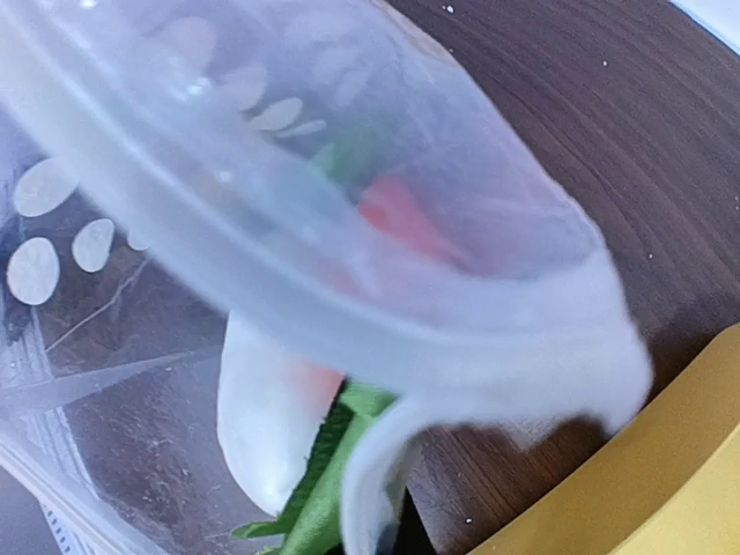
**Work out how far the spot at pixel 609,515 is from the camera's viewpoint. Measure in m.**
Around 0.100 m.

**What depth does the camera see the spot at pixel 675,429 at, in m?**
Around 0.116 m.

**Does the camera see the spot at pixel 656,439 from a shorter distance than the spot at pixel 600,182? (Y/N)**
Y.

**Please tell me the depth of the spot at pixel 621,39 as seen from the camera. Measure in m.**
Around 0.235 m.

**How far off is the spot at pixel 548,244 from whoever took this picture, in m?**
Around 0.219 m.

**What's the straight distance from the spot at pixel 656,439 over to the spot at pixel 600,182, in m?**
Around 0.161 m.

**Based on this photo, what's the distance between the spot at pixel 671,46 and the spot at pixel 609,515, in m?**
Around 0.342 m.

